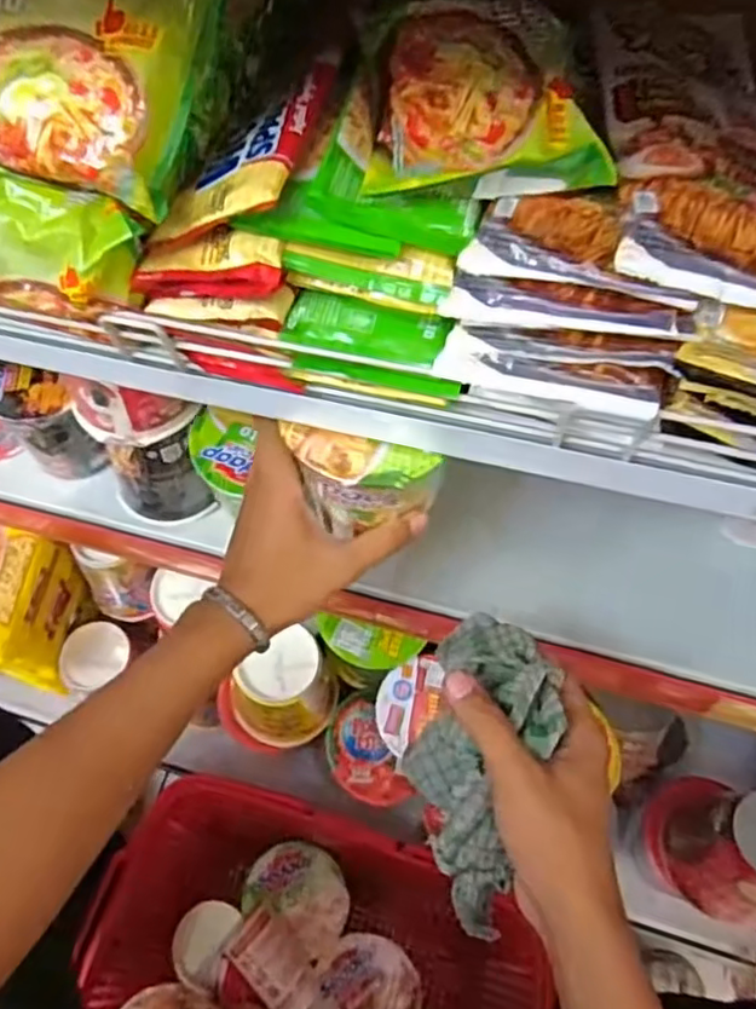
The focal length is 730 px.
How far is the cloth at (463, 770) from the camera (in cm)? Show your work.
Opposite edges: (548, 658), (458, 922)
Real size ≈ 16.7 cm
Size in the image = sqrt((548 - 458)^2 + (922 - 658)^2) = 279 px
Depth = focal length * real size / size in the image = 730 * 16.7 / 279 = 43.7 cm
